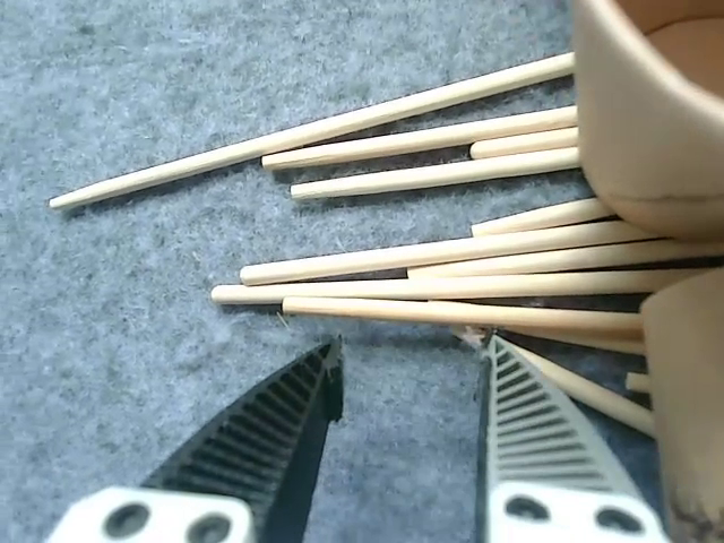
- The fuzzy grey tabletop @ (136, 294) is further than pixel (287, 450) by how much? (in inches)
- 2.8 inches
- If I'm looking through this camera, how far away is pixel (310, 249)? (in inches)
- 5.9 inches
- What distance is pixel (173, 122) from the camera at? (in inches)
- 6.6 inches
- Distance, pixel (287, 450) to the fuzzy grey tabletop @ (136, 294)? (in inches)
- 3.7 inches
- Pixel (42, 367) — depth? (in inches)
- 6.5 inches
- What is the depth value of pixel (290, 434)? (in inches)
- 3.7 inches
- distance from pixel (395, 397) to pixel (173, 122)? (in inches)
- 4.4 inches
